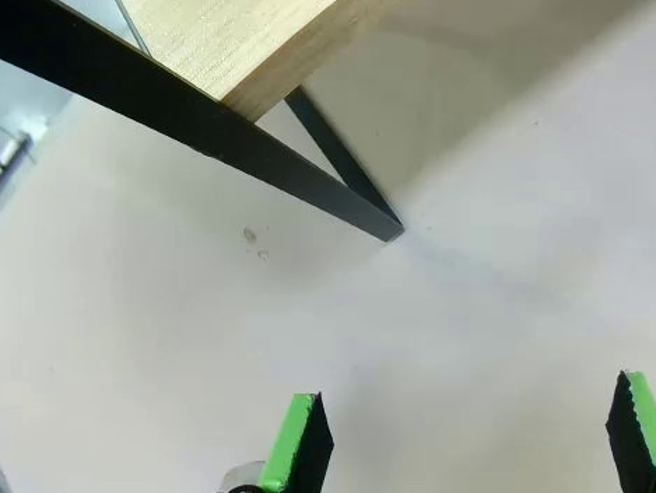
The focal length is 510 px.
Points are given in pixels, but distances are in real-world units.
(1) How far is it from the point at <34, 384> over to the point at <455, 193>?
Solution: The distance is about 29.8 centimeters.
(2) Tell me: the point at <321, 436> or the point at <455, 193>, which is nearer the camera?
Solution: The point at <321, 436>, it seems.
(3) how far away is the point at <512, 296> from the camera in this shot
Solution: Depth: 21.6 centimeters.
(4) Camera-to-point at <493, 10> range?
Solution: The point at <493, 10> sits about 23.0 centimeters away.
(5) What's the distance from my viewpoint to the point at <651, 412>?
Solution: 9.2 centimeters.
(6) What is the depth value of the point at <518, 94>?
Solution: It's 22.5 centimeters away.
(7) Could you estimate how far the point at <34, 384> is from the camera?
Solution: Depth: 30.2 centimeters.
